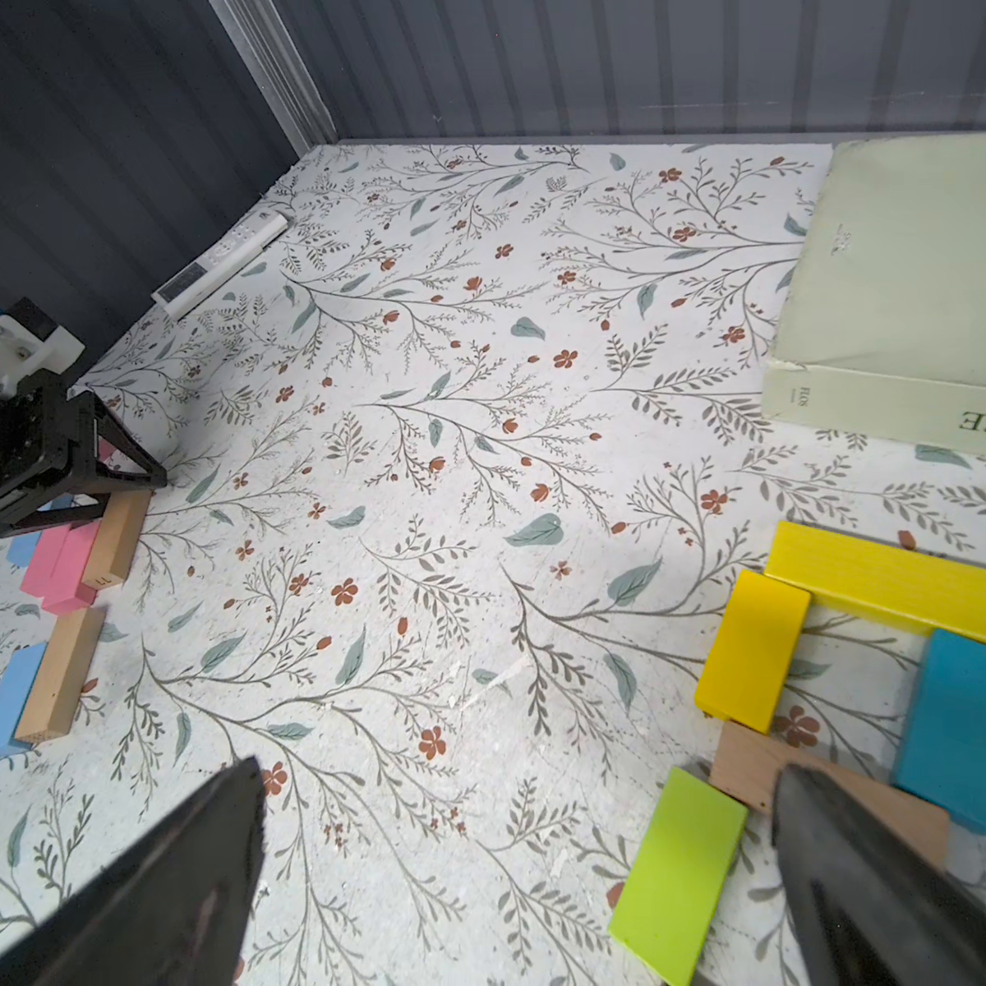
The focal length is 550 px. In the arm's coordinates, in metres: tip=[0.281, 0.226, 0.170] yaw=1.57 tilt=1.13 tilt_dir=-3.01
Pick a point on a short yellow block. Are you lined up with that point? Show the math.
Short yellow block: pixel (755, 649)
Spot straight below the gripper: (633, 873)
Error right in the picture ≈ 0.059 m
Error up in the picture ≈ 0.073 m
Picture right, in the arm's axes = (cos(yaw), sin(yaw)) = (cos(1.57), sin(1.57)) = (0.001, 1.000)
Picture up, in the arm's axes = (-sin(yaw), cos(yaw)) = (-1.000, 0.001)
Move = error right * picture right + error up * picture up = 0.059 * (0.001, 1.000) + 0.073 * (-1.000, 0.001) = (-0.073, 0.059) m
Target = tip + move = (0.281, 0.226) + (-0.073, 0.059) = (0.208, 0.285) m
Distance to move = sqrt((-0.073)^2 + 0.059^2) = 0.094 m
Lined up (within 0.02 m)? 0.094 >= 0.02, so no
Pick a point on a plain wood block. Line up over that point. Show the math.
Plain wood block: pixel (742, 764)
Spot straight below the gripper: (633, 873)
Error right in the picture ≈ 0.045 m
Error up in the picture ≈ 0.033 m
Picture right, in the arm's axes = (cos(yaw), sin(yaw)) = (cos(1.57), sin(1.57)) = (0.001, 1.000)
Picture up, in the arm's axes = (-sin(yaw), cos(yaw)) = (-1.000, 0.001)
Move = error right * picture right + error up * picture up = 0.045 * (0.001, 1.000) + 0.033 * (-1.000, 0.001) = (-0.033, 0.045) m
Target = tip + move = (0.281, 0.226) + (-0.033, 0.045) = (0.248, 0.271) m
Distance to move = sqrt((-0.033)^2 + 0.045^2) = 0.056 m
Lined up already (within 0.02 m)? 0.056 >= 0.02, so no
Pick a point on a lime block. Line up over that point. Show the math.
Lime block: pixel (681, 871)
Spot straight below the gripper: (633, 873)
Error right in the picture ≈ 0.017 m
Error up in the picture ≈ 0.001 m
Picture right, in the arm's axes = (cos(yaw), sin(yaw)) = (cos(1.57), sin(1.57)) = (0.001, 1.000)
Picture up, in the arm's axes = (-sin(yaw), cos(yaw)) = (-1.000, 0.001)
Move = error right * picture right + error up * picture up = 0.017 * (0.001, 1.000) + 0.001 * (-1.000, 0.001) = (-0.001, 0.017) m
Target = tip + move = (0.281, 0.226) + (-0.001, 0.017) = (0.280, 0.243) m
Distance to move = sqrt((-0.001)^2 + 0.017^2) = 0.017 m
Lined up already (within 0.02 m)? 0.017 < 0.02, so yes
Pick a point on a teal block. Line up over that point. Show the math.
Teal block: pixel (964, 725)
Spot straight below the gripper: (633, 873)
Error right in the picture ≈ 0.124 m
Error up in the picture ≈ 0.040 m
Picture right, in the arm's axes = (cos(yaw), sin(yaw)) = (cos(1.57), sin(1.57)) = (0.001, 1.000)
Picture up, in the arm's axes = (-sin(yaw), cos(yaw)) = (-1.000, 0.001)
Move = error right * picture right + error up * picture up = 0.124 * (0.001, 1.000) + 0.040 * (-1.000, 0.001) = (-0.040, 0.124) m
Target = tip + move = (0.281, 0.226) + (-0.040, 0.124) = (0.241, 0.350) m
Distance to move = sqrt((-0.040)^2 + 0.124^2) = 0.130 m
Lined up already (within 0.02 m)? 0.130 >= 0.02, so no
